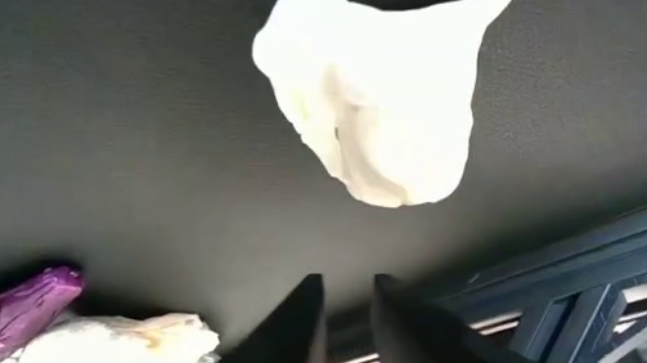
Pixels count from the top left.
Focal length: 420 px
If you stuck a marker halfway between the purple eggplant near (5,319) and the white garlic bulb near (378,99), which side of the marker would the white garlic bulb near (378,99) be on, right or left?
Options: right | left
right
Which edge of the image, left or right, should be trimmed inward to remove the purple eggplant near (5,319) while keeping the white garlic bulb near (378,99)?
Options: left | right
left
